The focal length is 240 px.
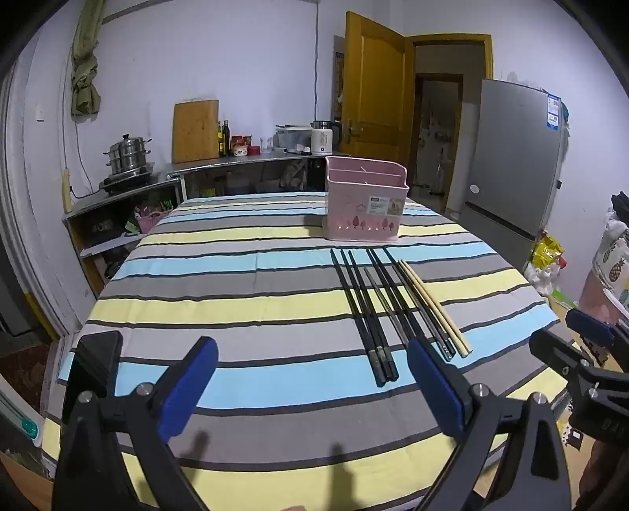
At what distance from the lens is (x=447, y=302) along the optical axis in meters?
0.295

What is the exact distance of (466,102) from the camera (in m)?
2.005

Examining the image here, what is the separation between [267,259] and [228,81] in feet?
5.467

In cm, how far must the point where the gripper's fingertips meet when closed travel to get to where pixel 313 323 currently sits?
13.5

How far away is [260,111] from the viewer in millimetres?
1489

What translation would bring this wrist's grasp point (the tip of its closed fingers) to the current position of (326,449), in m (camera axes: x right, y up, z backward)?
(0.012, -0.103, -0.018)

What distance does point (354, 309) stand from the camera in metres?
0.283

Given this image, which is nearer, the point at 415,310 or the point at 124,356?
the point at 124,356

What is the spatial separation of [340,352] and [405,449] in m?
0.116

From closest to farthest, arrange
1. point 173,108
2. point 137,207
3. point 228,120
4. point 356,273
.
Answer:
point 356,273
point 137,207
point 173,108
point 228,120

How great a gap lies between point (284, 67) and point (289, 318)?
195.8 cm

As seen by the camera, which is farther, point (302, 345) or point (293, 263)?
point (293, 263)

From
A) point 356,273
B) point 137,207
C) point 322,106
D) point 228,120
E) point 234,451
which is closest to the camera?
point 234,451

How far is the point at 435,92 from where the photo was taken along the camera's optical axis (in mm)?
2557

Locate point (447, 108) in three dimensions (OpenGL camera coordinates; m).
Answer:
(2.127, 2.517, -2.687)

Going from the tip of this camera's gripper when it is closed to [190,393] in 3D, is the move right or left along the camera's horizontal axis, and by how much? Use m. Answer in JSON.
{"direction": "left", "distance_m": 0.046}

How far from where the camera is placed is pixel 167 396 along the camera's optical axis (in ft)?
0.201

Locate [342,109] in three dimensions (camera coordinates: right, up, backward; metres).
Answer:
(0.228, 1.169, -1.473)

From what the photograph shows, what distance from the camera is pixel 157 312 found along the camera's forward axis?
26.0cm

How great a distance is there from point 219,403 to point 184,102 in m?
1.760

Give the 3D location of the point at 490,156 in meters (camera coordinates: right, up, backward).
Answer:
(0.946, 0.600, -0.914)

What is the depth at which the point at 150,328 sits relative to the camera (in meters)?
0.236

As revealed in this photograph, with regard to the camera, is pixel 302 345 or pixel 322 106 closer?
pixel 302 345

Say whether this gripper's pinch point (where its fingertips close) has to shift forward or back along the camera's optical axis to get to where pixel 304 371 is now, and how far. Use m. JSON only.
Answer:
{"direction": "forward", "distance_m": 0.081}

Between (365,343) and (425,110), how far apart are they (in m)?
4.180

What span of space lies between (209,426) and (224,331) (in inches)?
4.37

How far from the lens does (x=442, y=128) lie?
3.241 m
